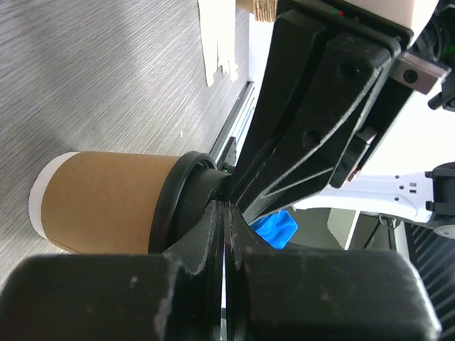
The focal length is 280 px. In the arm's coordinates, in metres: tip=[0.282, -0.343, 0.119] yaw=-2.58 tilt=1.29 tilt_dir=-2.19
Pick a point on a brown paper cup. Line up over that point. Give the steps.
Brown paper cup: pixel (92, 202)
Spot straight below the gripper: (58, 175)
Gap right in the image: about -0.022 m (as if seen from straight overhead; perspective puts the point's pixel right of the landing spot)
Gap up in the image: about 0.003 m
Image right, in the arm's axes = (cos(yaw), sin(yaw)) = (cos(-2.58), sin(-2.58)) = (-0.846, -0.533)
Image up, in the arm's axes = (-sin(yaw), cos(yaw)) = (0.533, -0.846)
Move = gap right * image right + gap up * image up = -0.022 * (-0.846, -0.533) + 0.003 * (0.533, -0.846) = (0.020, 0.009) m
Goal = tip + move = (0.282, -0.343) + (0.020, 0.009) = (0.302, -0.334) m
Length of the move = sqrt(0.020^2 + 0.009^2) = 0.022 m
Lined up before moving (within 0.02 m)? 0.022 >= 0.02, so no
